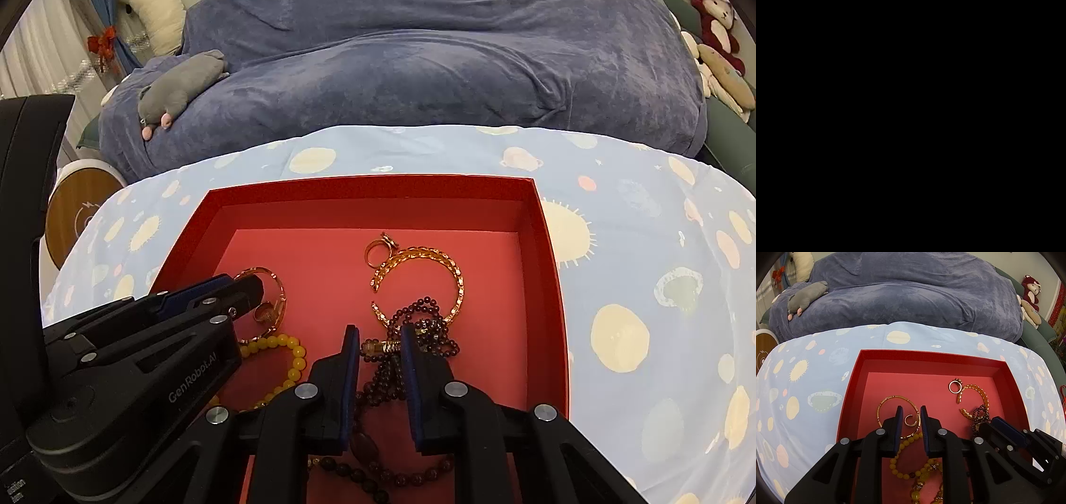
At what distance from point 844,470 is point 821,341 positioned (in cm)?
30.6

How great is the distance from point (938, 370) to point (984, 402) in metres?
0.10

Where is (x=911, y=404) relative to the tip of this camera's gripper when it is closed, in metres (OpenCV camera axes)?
(0.000, 0.001, 0.031)

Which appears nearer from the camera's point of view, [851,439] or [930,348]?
[851,439]

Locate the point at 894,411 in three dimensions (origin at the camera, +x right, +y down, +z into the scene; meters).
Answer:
(-0.023, 0.045, 0.155)

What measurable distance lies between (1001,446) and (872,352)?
0.18 metres

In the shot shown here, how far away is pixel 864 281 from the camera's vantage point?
71.9cm

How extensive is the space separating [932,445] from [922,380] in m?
0.12

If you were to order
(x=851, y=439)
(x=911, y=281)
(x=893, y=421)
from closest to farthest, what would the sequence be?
(x=893, y=421) < (x=851, y=439) < (x=911, y=281)

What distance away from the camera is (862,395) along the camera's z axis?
158 mm

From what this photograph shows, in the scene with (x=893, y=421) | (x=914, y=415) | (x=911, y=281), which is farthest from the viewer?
(x=911, y=281)

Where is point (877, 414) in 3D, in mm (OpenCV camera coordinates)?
(-44, 48, 149)

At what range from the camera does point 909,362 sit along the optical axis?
0.17m

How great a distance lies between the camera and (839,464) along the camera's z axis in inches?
1.76

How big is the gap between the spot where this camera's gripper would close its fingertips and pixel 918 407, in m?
0.03

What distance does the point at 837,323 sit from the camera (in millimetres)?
573

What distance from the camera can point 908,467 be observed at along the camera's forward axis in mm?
114

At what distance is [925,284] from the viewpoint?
0.74 meters

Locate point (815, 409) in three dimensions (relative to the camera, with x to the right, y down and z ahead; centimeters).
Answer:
(-15.4, 5.1, 14.2)

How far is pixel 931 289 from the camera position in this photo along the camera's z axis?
0.62 meters

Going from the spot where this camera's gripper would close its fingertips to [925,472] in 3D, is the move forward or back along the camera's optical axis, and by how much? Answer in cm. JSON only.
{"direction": "back", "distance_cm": 2.5}

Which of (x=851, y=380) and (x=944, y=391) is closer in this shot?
(x=851, y=380)

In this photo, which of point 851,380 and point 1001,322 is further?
point 1001,322

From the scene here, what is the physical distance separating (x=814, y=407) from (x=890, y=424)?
0.501 feet

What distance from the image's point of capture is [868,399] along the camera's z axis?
16.1cm

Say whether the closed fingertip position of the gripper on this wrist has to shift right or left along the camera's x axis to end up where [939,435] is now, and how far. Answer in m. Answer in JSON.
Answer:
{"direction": "right", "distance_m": 0.020}

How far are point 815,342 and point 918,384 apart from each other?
0.960ft
